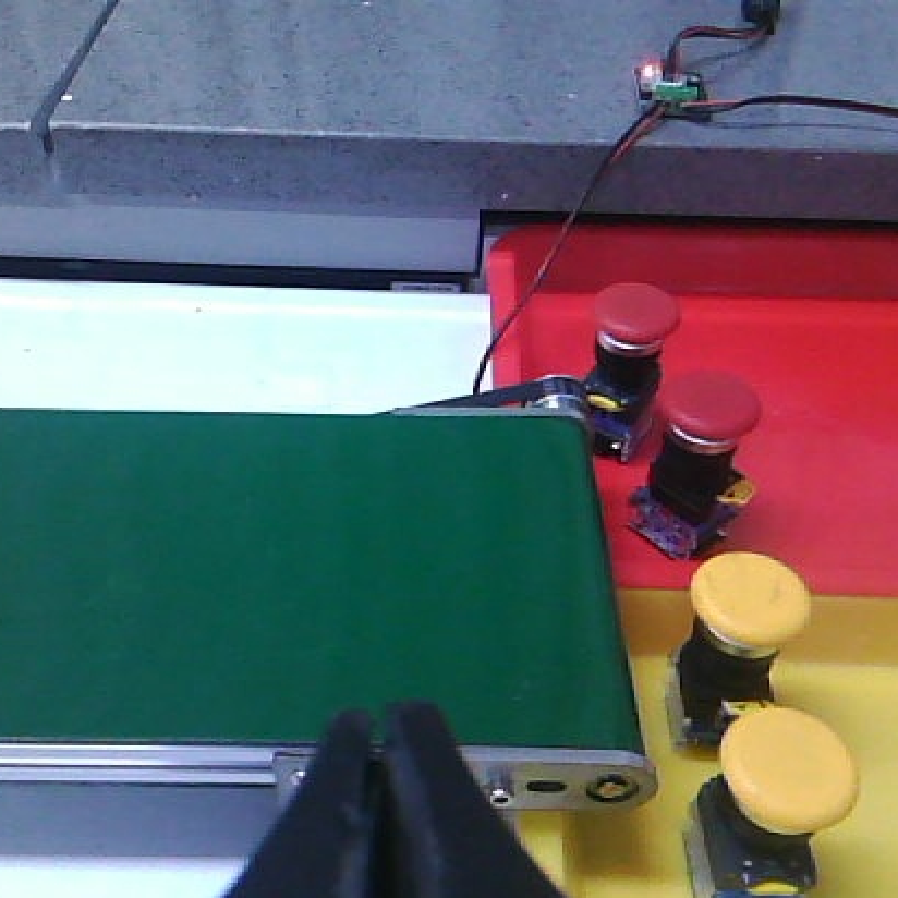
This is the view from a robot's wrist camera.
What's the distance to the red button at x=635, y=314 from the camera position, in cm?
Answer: It's roughly 45.5 cm from the lens.
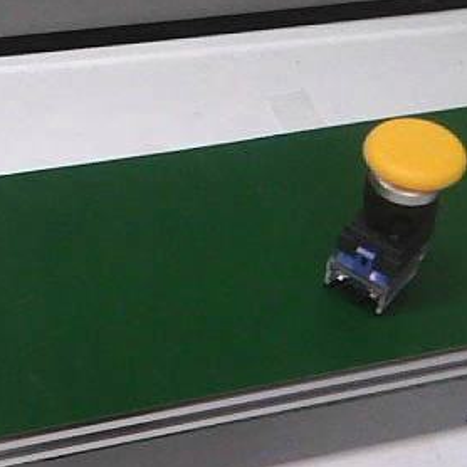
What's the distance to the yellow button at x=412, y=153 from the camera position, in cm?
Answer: It's roughly 31.1 cm from the lens.
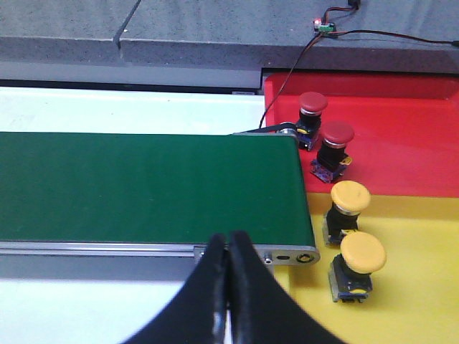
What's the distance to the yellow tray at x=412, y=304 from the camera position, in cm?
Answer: It's roughly 34.8 cm from the lens.
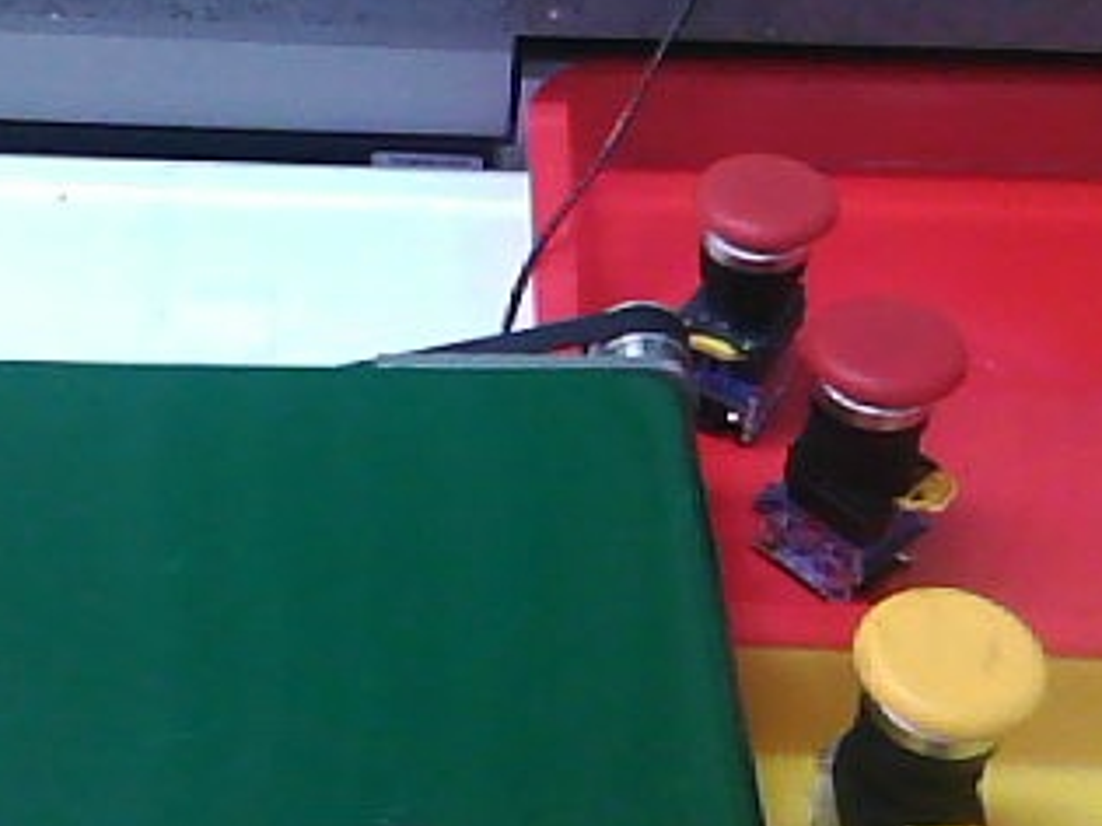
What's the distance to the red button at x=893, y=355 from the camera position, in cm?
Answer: It's roughly 41.0 cm from the lens.
